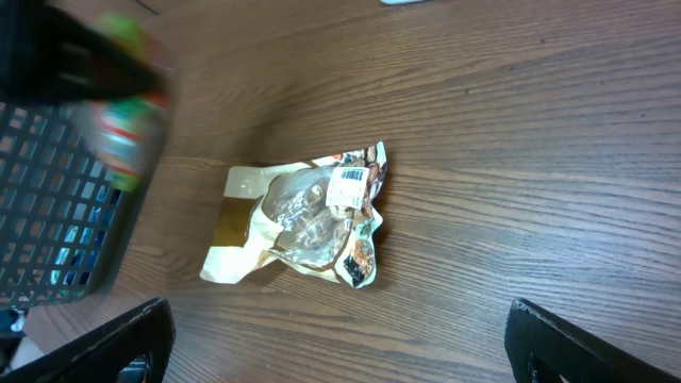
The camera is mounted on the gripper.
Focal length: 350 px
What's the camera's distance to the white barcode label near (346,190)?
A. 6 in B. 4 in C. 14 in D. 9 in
C. 14 in
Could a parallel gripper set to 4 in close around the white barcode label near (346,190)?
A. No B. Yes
B. Yes
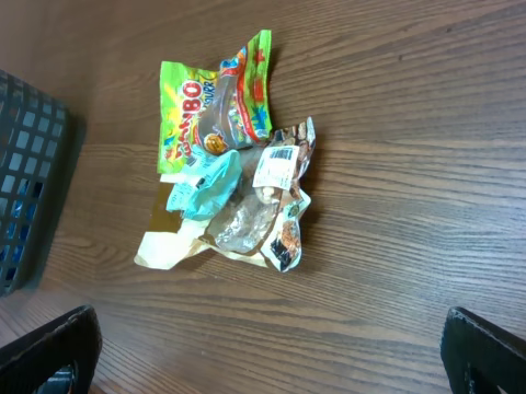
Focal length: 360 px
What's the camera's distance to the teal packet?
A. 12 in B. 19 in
A. 12 in
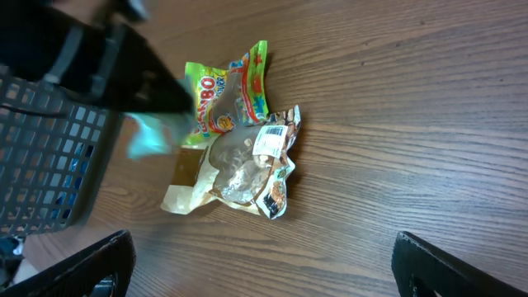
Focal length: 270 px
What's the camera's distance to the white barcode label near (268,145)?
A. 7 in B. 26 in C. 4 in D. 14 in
D. 14 in
